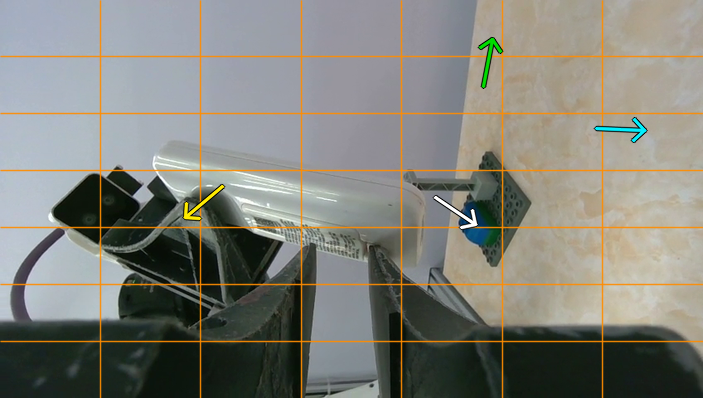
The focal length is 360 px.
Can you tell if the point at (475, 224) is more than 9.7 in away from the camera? Yep
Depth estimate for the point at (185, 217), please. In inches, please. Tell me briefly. It's 6.9 in away.
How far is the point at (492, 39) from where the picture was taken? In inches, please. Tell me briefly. It's 22.1 in away.
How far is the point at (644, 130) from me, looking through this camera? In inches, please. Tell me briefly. 12.5 in, roughly.
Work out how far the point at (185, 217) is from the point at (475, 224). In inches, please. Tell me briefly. Best guess: 17.3 in.
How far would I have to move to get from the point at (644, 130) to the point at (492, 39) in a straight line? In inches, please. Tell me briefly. ~12.4 in
